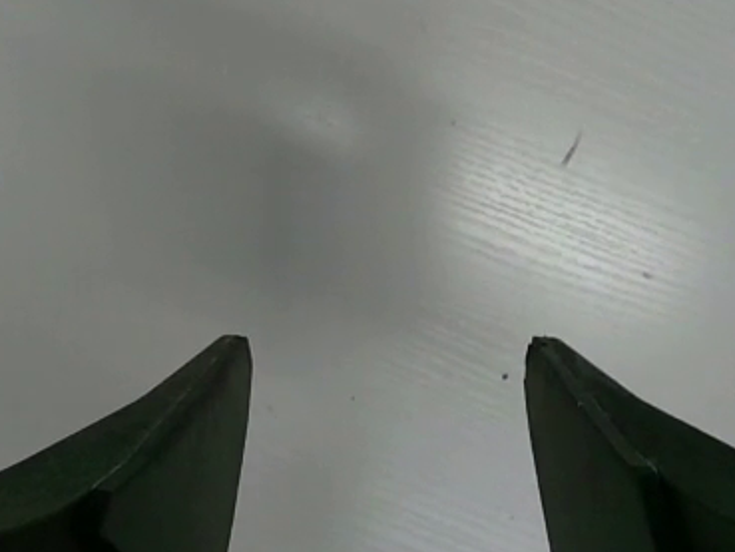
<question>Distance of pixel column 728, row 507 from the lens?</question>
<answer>Pixel column 728, row 507 sits about 6.7 cm away.</answer>
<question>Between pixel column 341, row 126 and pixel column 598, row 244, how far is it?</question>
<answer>Straight line: 10.8 cm.</answer>
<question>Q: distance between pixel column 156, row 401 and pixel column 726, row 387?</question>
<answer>About 26.7 cm.</answer>
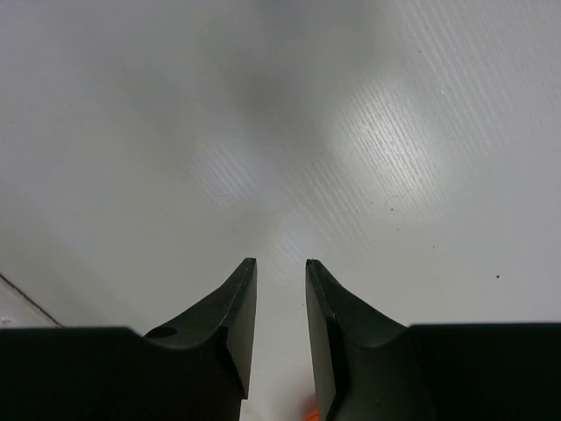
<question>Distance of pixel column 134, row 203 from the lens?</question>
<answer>Pixel column 134, row 203 sits about 28.0 cm away.</answer>
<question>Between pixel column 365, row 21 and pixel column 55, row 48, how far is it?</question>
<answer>Straight line: 20.6 cm.</answer>
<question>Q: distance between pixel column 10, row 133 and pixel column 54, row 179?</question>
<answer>About 4.4 cm.</answer>
